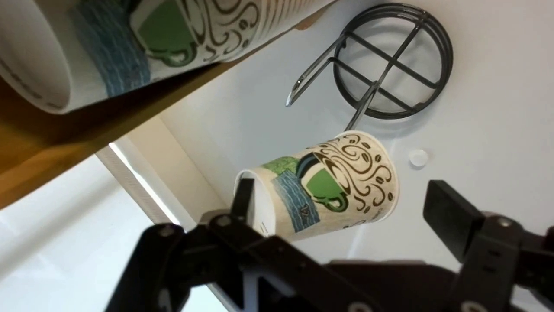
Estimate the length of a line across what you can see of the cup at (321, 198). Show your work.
Physical size ≈ 6.8 cm
Opposite edges: (306, 148), (331, 232)
Apparent size = √((331 − 306)² + (232 − 148)²) = 88 px
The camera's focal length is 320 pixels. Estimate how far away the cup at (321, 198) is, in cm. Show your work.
Depth = focal length × physical size ÷ apparent size = 320 × 6.8 ÷ 88 = 24.7 cm
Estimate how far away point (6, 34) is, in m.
0.13
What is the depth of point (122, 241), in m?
0.78
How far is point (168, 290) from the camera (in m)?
0.09
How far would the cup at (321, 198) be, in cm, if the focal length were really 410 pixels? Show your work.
Depth = focal length × physical size ÷ apparent size = 410 × 6.8 ÷ 88 = 31.7 cm
